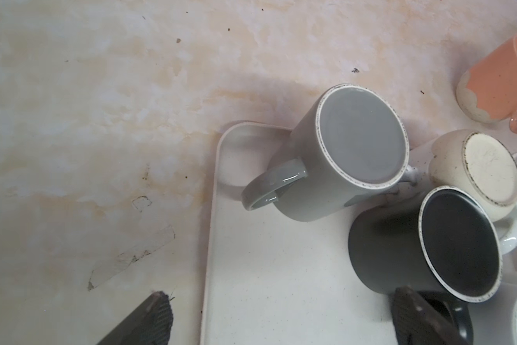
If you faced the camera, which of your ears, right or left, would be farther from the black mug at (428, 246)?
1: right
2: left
1
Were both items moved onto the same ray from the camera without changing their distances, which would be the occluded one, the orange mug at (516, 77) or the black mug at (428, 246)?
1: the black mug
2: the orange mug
2
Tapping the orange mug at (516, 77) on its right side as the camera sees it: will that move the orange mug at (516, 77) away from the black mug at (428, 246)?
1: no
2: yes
1
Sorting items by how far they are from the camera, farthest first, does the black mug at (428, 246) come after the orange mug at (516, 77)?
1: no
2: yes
2
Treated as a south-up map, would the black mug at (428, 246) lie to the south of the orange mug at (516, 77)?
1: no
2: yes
1
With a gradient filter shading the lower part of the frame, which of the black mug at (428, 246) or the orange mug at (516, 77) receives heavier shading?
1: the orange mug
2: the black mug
2
